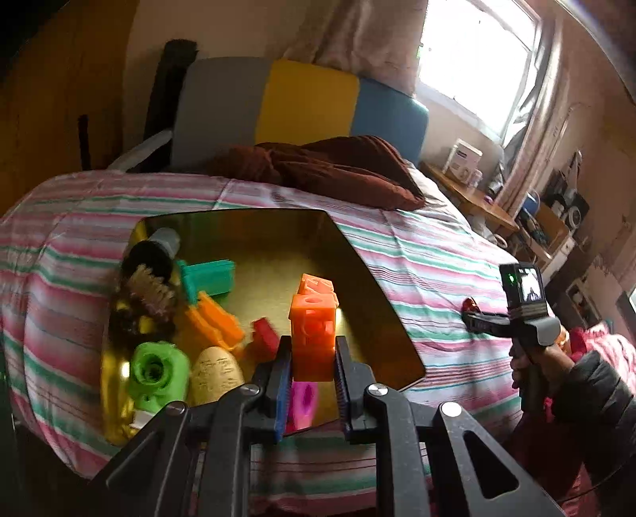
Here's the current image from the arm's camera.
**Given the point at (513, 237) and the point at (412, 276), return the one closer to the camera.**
point at (412, 276)

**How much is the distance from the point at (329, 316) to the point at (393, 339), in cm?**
16.6

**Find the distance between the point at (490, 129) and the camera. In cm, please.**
111.4

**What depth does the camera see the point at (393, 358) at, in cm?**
24.0

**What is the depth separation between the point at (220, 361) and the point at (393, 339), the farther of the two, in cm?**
5.5

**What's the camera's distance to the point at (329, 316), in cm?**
10.1

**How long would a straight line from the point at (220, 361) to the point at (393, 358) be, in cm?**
17.2

